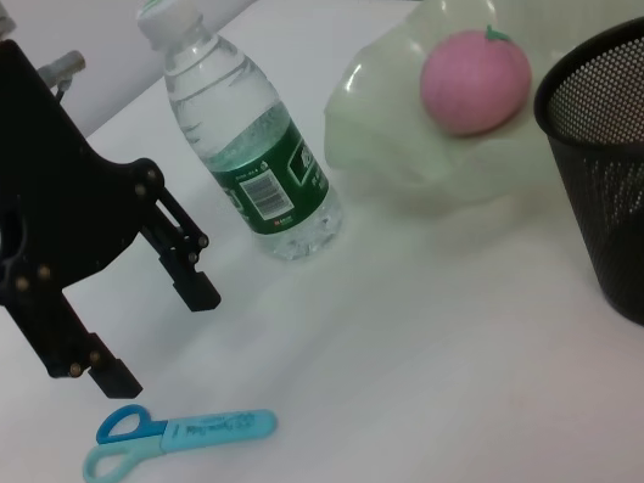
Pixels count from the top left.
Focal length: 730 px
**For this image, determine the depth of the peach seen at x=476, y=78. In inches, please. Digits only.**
17.2

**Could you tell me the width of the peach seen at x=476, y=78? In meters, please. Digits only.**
0.064

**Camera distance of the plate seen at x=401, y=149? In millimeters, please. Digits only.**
481

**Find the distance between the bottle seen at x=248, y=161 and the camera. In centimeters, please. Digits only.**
42.3

